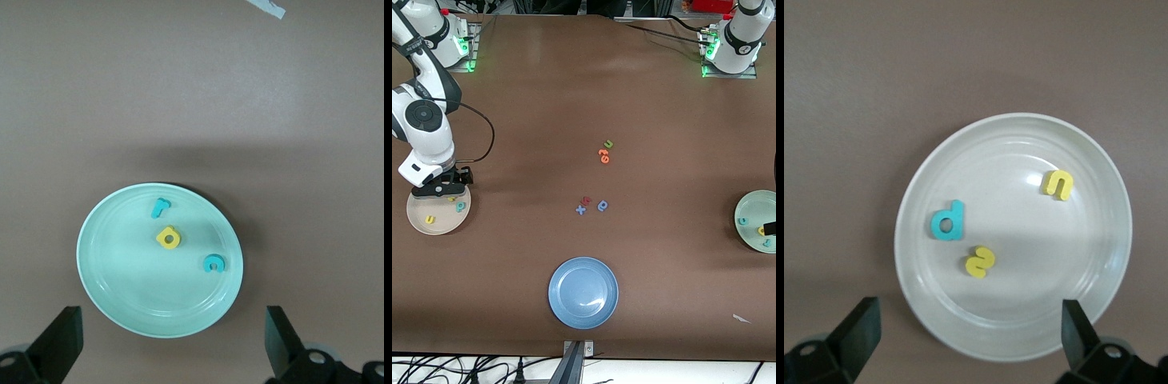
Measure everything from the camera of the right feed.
the beige plate @ (1095, 264) depth value	27.3 cm.
sensor-to-spot at pixel (867, 134) distance	23.9 cm.
point-to-point distance the spot at pixel (826, 214)–the beige plate @ (1095, 264)	22.8 cm.
the spot at pixel (1152, 155) z distance from camera	29.1 cm.
the spot at pixel (992, 13) depth	25.3 cm.
depth reading for the spot at pixel (922, 228)	24.0 cm.
